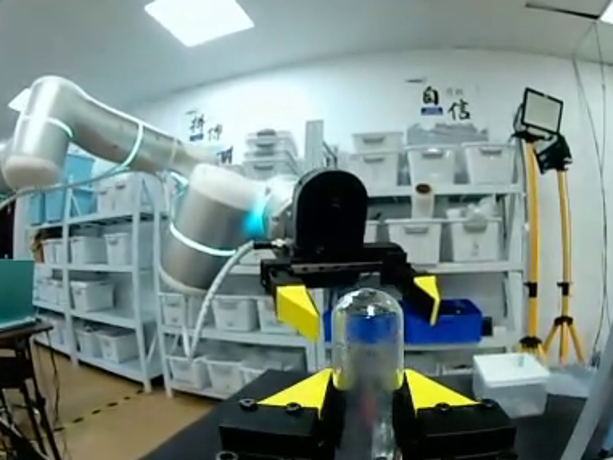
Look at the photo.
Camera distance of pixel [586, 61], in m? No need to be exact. approx. 1.8 m
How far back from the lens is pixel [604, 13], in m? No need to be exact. approx. 1.2 m
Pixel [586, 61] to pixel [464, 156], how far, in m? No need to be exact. approx. 1.7 m
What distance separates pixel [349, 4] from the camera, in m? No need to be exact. approx. 1.9 m
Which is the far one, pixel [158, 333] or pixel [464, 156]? pixel [158, 333]
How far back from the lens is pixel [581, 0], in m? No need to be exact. approx. 1.3 m
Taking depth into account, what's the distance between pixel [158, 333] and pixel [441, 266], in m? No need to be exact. approx. 1.9 m
